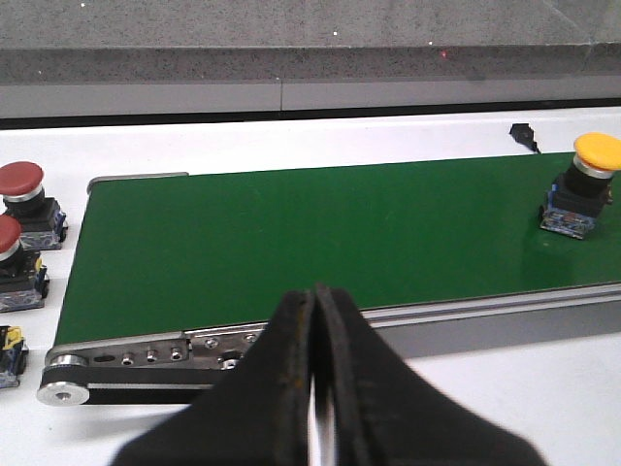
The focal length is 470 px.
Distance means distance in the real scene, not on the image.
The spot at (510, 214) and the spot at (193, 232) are 25 centimetres apart.
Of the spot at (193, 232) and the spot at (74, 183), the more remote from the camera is the spot at (74, 183).
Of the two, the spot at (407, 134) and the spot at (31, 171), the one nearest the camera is the spot at (31, 171).
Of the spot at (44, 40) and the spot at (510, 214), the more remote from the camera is the spot at (44, 40).
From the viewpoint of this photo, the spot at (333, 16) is 59 centimetres away.
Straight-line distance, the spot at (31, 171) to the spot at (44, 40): 19 centimetres.
